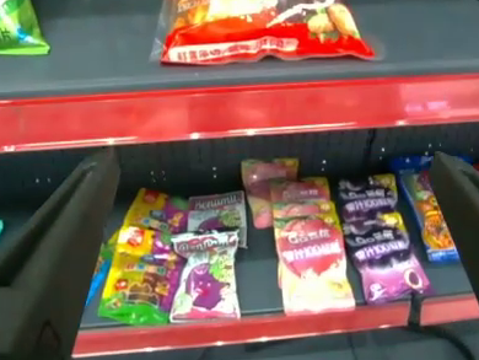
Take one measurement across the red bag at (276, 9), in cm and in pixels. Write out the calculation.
Actual size ≈ 15.2 cm
Endpoints: (167, 9), (349, 9)
Size in pixels = 349 - 167 = 182 px
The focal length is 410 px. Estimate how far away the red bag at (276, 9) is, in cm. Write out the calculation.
Distance = focal length × actual size / size in pixels = 410 × 15.2 / 182 = 34.2 cm
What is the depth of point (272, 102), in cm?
31.7
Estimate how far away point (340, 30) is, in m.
0.334
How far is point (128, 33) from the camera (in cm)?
37.8
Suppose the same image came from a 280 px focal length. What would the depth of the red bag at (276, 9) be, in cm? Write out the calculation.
Distance = focal length × actual size / size in pixels = 280 × 15.2 / 182 = 23.4 cm
